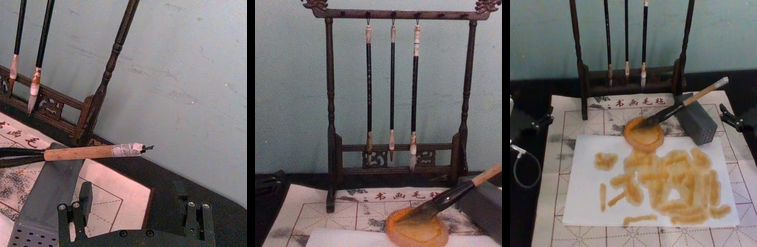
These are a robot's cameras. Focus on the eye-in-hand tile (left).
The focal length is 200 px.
Q: depth from camera for the brush at column 83, row 152
Give it in centimetres.
A: approximately 22.4 cm
Q: From the camera's viewpoint, is point column 110, row 183 closer in than point column 59, row 27? True or false?
A: true
Q: Relative to the camera, is point column 188, row 182 farther off than point column 212, row 52? True or false?
A: true
Q: What distance separates point column 236, row 214 from the camera? Give it in centimetres.
A: approximately 39.2 cm
